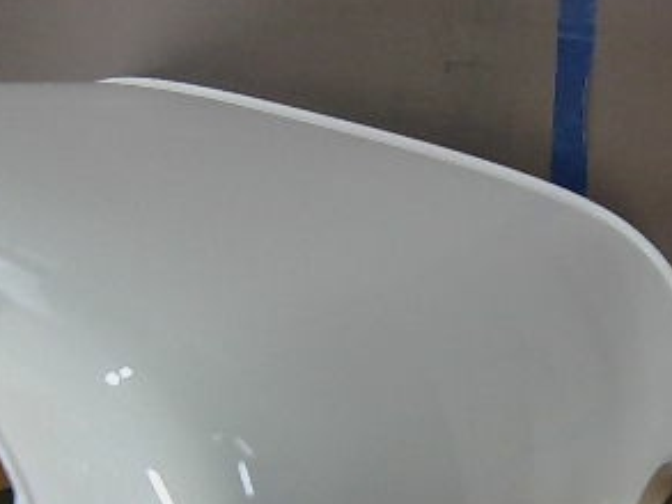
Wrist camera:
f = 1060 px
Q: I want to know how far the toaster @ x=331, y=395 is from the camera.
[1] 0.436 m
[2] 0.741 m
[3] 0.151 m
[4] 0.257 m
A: [3]
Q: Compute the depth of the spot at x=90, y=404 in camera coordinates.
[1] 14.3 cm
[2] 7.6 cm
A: [1]
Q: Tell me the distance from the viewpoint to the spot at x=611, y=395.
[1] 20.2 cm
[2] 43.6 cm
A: [1]
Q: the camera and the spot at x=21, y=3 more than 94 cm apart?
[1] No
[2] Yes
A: [1]
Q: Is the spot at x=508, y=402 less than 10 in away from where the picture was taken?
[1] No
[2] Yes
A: [2]
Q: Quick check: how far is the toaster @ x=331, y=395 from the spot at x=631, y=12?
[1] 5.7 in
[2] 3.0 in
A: [1]
